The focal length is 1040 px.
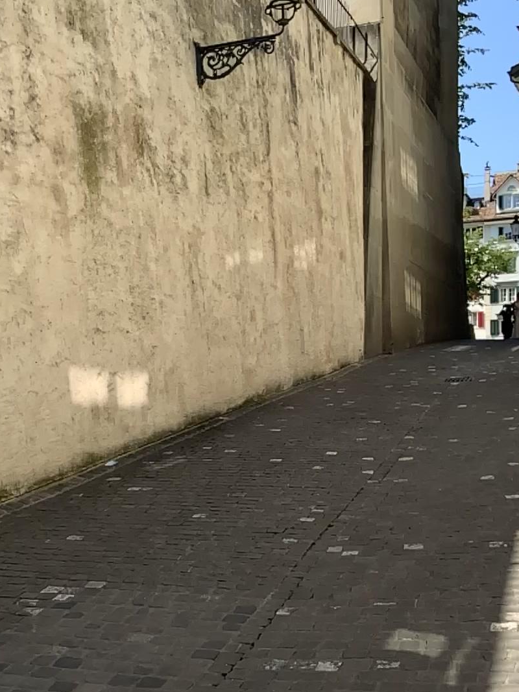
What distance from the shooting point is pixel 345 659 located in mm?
3960

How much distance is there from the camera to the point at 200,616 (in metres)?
4.62

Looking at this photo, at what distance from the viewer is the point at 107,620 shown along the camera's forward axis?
15.1ft

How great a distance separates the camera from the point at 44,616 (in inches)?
185

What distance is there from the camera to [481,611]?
4362 mm

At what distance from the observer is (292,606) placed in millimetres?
4683
